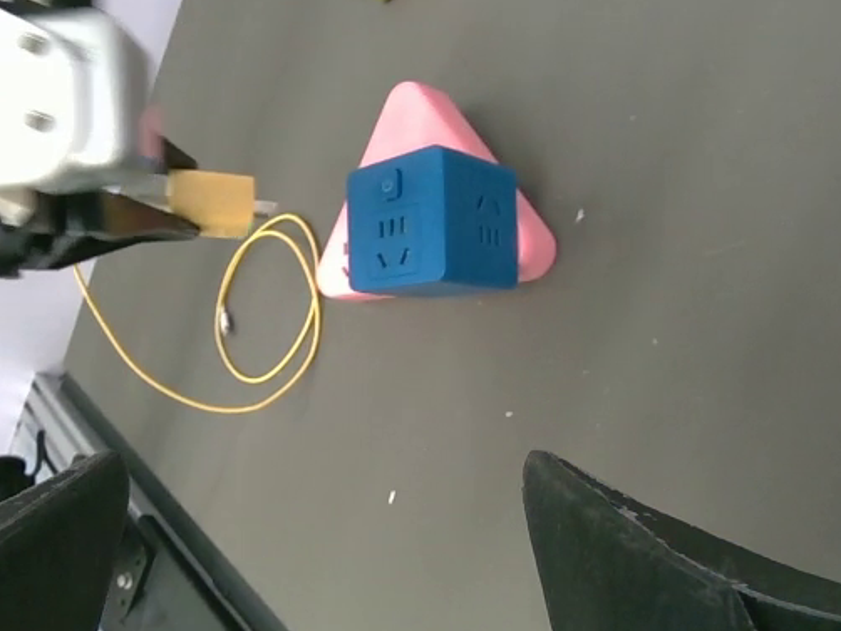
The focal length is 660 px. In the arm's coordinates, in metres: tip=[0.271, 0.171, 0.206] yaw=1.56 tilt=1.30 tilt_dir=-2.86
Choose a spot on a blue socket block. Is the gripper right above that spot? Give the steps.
Blue socket block: at (433, 211)
Going straight down, the gripper lands at: (648, 519)
Error right in the image ≈ -0.038 m
Error up in the image ≈ 0.126 m
Image right, in the arm's axes = (cos(yaw), sin(yaw)) = (cos(1.56), sin(1.56)) = (0.011, 1.000)
Image up, in the arm's axes = (-sin(yaw), cos(yaw)) = (-1.000, 0.011)
Move = error right × image right + error up × image up = -0.038 × (0.011, 1.000) + 0.126 × (-1.000, 0.011) = (-0.126, -0.037) m
Target = tip + move = (0.271, 0.171) + (-0.126, -0.037) = (0.145, 0.134) m
Length of the move = √((-0.126)² + (-0.037)²) = 0.131 m
Lined up (within 0.02 m)? 0.131 ≥ 0.02, so no
